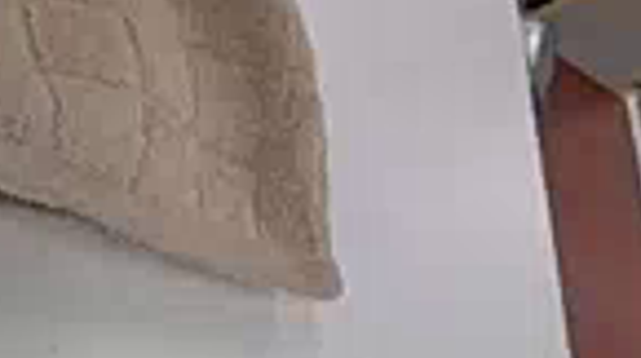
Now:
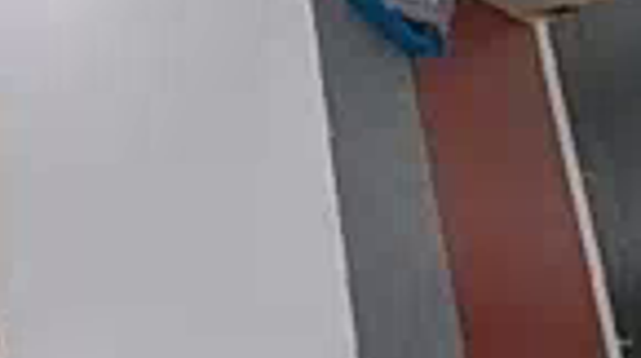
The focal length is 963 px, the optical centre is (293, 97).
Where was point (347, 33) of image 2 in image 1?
hidden
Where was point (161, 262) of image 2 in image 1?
[411, 217]
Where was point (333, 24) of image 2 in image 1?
hidden
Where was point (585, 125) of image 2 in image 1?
out of view
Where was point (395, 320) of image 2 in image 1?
out of view
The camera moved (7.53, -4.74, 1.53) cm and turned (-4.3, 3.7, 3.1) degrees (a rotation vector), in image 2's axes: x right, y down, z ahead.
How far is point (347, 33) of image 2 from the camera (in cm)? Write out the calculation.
In image 1: hidden, so can't triangulate
Depth ≈ 213.8 cm
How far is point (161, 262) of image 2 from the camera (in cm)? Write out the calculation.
In image 1: (411, 217)
Lens distortion: small
Without the rotation = (411, 217) rotated by (4.3, -3.7, -3.1) degrees = (352, 139)
Shift in x = 352 − 161 = 191 px
Pixels from centre = 352 − 293 = 59 px
Depth = (focal length × move right − pixels from centre × move ahead) / shift = (963 × 7.53 − 59 × 1.53) / 191 = (7251.39 − 90.27) / 191 = 7161.12 / 191 = 37.5 cm
